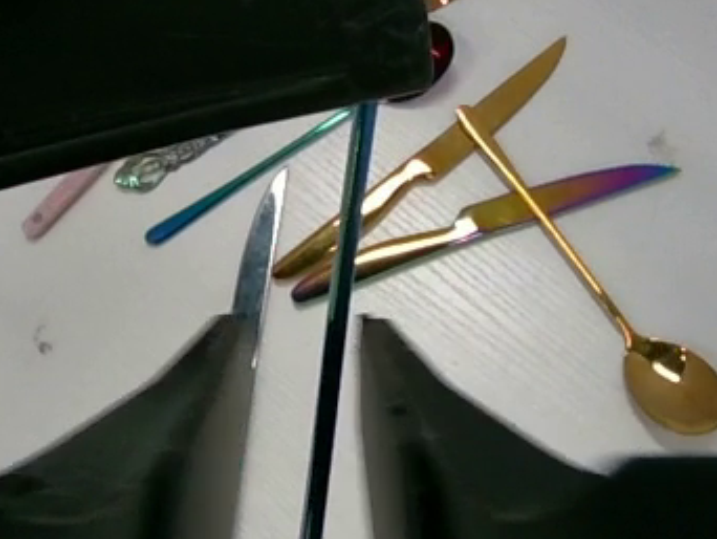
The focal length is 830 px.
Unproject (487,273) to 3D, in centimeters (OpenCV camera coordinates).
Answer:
(6.7, 0.2, 44.2)

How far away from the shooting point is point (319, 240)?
1.484 ft

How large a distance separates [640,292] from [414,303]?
0.12 m

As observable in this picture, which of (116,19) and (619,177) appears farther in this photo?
(619,177)

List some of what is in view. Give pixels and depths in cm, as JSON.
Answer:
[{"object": "gold spoon", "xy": [678, 389], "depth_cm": 39.7}, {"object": "silver knife", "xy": [254, 254], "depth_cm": 45.5}, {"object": "gold knife", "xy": [441, 152], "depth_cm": 46.2}]

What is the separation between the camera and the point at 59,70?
8.9cm

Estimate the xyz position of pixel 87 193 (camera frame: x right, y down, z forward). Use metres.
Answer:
(-0.161, -0.045, 0.477)

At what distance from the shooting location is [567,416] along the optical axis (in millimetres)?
417

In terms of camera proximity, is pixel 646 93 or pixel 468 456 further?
pixel 646 93

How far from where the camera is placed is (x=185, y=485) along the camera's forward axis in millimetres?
84

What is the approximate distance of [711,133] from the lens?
45.5 cm

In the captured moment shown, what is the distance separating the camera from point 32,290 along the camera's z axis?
1.513ft

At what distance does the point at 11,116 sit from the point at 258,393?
354 mm

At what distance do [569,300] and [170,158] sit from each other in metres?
0.24

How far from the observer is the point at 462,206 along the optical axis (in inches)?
17.88

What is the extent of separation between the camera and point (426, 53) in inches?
4.20

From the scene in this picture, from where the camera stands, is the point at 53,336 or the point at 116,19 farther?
the point at 53,336

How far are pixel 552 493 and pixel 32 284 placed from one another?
44.2 cm
